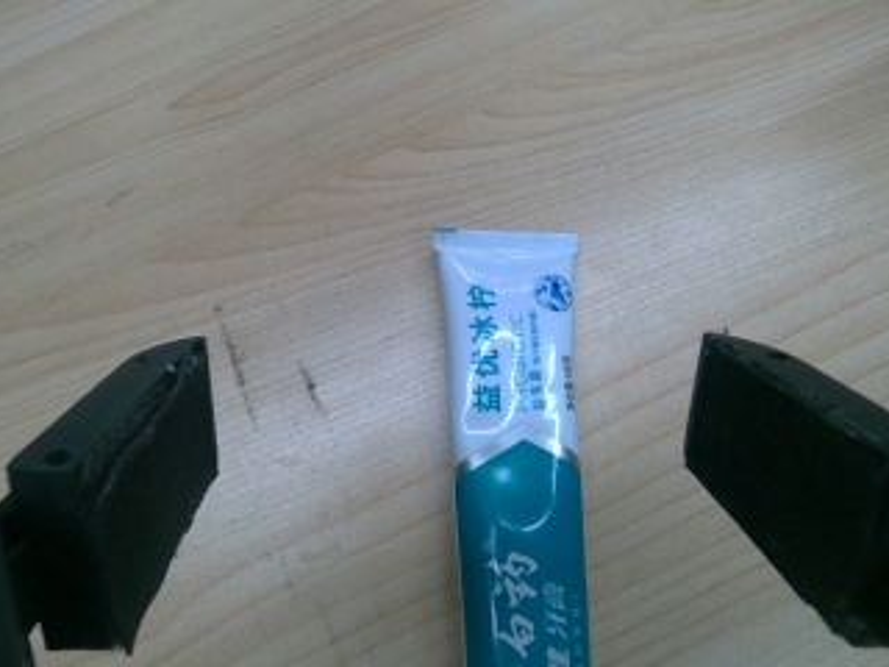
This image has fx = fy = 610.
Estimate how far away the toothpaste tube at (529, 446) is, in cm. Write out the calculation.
Actual size: about 3.4 cm
Edge pixels: (455, 449), (577, 445)
Size in pixels = sqrt((577 - 455)^2 + (449 - 445)^2) = 122 px
Distance from the camera = focal length * actual size / size in pixels = 610 * 3.4 / 122 = 17.0 cm
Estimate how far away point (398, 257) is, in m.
0.202
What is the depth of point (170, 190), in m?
0.215
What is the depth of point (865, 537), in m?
0.067
